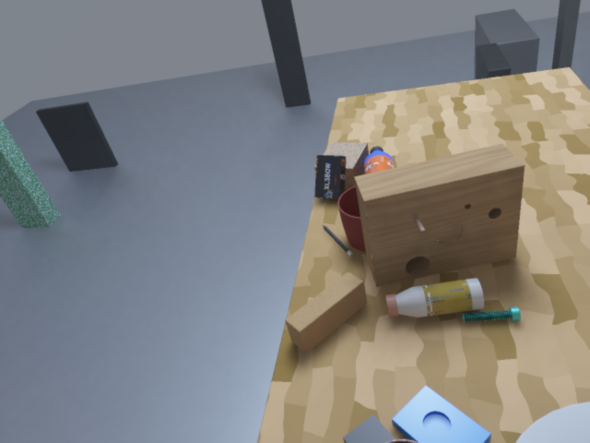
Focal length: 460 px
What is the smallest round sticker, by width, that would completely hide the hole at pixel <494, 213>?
1.9 cm

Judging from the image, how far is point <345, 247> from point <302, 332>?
21.8 cm

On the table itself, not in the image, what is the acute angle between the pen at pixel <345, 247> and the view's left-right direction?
65 deg

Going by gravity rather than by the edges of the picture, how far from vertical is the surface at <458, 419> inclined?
90 deg

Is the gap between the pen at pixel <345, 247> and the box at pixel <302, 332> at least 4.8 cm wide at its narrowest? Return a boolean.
true

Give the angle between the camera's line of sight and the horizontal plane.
35 deg

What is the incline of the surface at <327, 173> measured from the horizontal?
55 deg

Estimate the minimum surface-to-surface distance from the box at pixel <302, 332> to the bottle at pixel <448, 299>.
3.1 cm

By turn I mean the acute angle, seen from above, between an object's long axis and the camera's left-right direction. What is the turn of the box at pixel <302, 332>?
39 deg

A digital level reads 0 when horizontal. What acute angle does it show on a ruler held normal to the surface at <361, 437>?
90 deg

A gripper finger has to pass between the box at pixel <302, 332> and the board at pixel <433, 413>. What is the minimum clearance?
15.3 cm

